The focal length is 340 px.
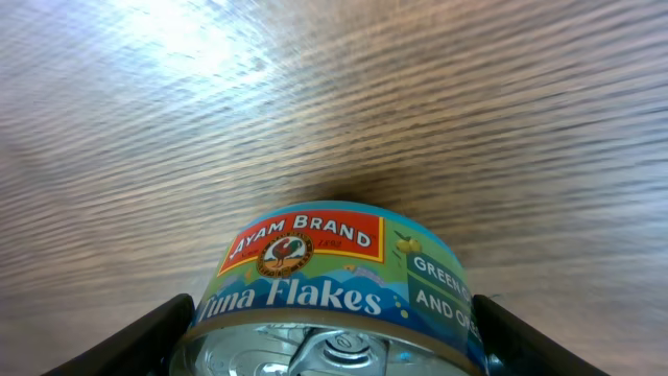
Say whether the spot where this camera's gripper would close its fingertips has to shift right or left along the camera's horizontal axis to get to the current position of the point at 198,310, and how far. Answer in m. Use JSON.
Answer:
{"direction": "left", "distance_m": 0.030}

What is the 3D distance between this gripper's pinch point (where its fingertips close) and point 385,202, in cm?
3.6

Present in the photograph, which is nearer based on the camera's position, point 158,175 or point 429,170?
point 429,170

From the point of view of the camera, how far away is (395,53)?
0.083 m

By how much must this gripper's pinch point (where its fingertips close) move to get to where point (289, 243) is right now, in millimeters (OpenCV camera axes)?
(-9, -22, -20)

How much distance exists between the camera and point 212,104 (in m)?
0.101

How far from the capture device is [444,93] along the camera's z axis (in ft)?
0.280

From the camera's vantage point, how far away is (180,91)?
10.1cm

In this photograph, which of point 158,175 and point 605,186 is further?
point 158,175

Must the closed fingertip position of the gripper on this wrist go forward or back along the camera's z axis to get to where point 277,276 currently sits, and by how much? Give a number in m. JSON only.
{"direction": "back", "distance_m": 0.026}

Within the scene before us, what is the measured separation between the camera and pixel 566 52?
7.5 cm

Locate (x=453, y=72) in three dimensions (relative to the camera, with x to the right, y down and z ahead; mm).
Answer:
(30, -28, 82)

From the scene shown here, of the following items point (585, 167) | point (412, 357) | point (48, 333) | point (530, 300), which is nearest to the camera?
point (412, 357)

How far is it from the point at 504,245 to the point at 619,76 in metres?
0.053

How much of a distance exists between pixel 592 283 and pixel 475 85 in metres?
0.074

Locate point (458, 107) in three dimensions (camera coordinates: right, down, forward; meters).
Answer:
(0.033, -0.020, 0.086)

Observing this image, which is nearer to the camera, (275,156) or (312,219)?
(312,219)

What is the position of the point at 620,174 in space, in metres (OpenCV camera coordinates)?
(0.074, -0.003, 0.086)

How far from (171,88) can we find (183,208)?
0.146ft

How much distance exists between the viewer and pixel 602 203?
9.1 cm

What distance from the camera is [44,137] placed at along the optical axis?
12.1 cm

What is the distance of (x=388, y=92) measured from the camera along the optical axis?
0.088 metres

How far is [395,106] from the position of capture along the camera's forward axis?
0.089 m

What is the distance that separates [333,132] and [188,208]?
6.4 cm

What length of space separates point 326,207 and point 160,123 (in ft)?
0.210

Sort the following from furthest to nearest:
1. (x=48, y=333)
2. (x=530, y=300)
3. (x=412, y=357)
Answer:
(x=48, y=333), (x=530, y=300), (x=412, y=357)

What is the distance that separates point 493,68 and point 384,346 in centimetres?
6.7
